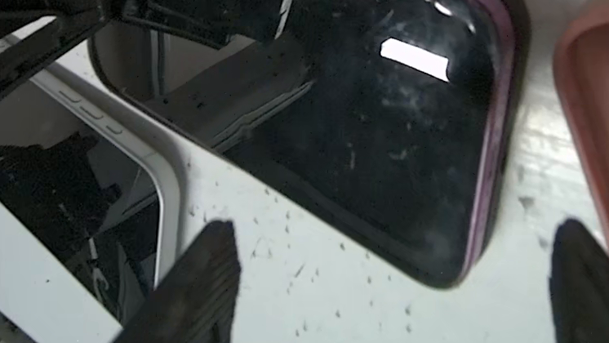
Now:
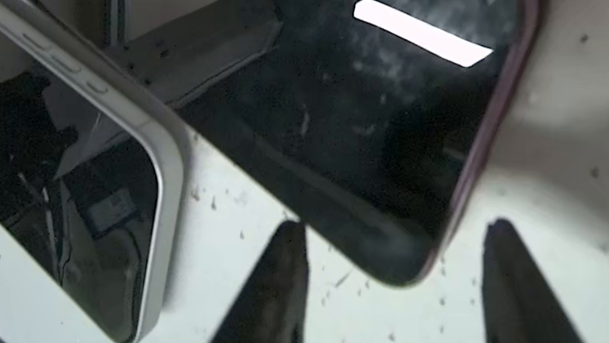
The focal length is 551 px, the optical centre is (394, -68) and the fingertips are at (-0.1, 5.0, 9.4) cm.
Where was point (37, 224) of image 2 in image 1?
[84, 257]
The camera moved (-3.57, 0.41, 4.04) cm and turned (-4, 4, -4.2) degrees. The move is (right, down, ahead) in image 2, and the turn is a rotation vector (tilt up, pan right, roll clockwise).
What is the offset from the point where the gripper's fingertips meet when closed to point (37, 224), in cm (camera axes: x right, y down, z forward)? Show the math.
Match in image 1: (84, 257)
Lens distortion: small, but non-square pixels can throw off triangulation
Estimated depth ≈ 17.8 cm
Right of the camera ≈ -11.6 cm
Down from the camera ≈ 8.8 cm
Offset = (right, down, depth) - fingertips = (-11.6, 8.8, 17.8) - (-0.1, 5.0, 9.4) = (-11.5, 3.8, 8.4) cm
Would closing now pinch that exact spot? no
